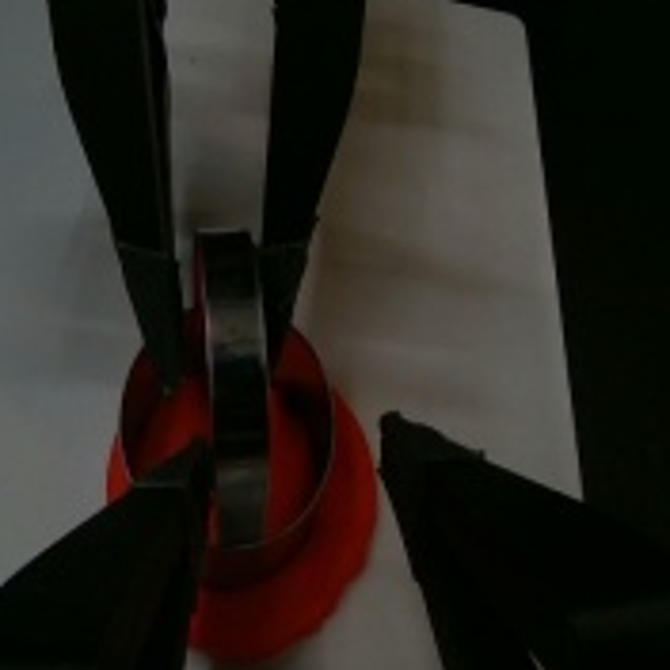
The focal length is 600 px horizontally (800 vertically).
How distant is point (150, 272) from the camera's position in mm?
143

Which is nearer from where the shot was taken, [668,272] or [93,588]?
[93,588]

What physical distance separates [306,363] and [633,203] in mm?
147

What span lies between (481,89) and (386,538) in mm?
147

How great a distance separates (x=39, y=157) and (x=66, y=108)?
20mm

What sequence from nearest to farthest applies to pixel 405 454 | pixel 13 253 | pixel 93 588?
pixel 93 588, pixel 405 454, pixel 13 253

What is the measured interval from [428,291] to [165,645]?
126mm

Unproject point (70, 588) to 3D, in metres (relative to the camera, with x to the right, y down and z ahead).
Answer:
(-0.038, 0.027, 0.081)

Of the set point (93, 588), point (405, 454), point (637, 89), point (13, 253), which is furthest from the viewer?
point (637, 89)

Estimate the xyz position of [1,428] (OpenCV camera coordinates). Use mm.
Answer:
(-95, 20, 161)

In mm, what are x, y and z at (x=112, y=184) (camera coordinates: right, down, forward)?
(-52, -26, 137)

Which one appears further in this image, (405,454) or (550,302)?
(550,302)

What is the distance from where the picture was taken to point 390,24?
255 millimetres

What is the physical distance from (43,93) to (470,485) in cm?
18.6

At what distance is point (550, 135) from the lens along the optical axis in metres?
0.24

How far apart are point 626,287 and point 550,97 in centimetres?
7.0

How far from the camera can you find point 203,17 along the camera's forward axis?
23.9 centimetres

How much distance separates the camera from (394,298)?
0.20 metres

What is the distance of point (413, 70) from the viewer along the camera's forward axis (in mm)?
246

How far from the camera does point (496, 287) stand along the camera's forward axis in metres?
0.21

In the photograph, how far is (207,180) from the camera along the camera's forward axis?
20.9cm

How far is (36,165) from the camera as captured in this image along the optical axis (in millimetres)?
197
